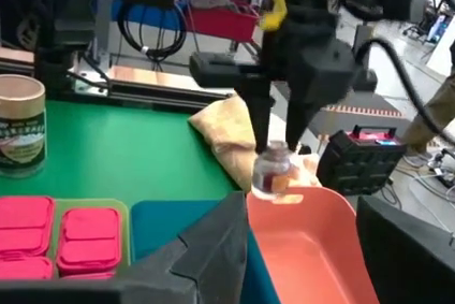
How far should the hand move laterally to line up with the labelled spice jar located at (12, 92)? Tell me briefly.
=> About 30.7 cm left.
what depth is the labelled spice jar located at (12, 92) at
Answer in a sentence.
=> That's 39.1 cm.
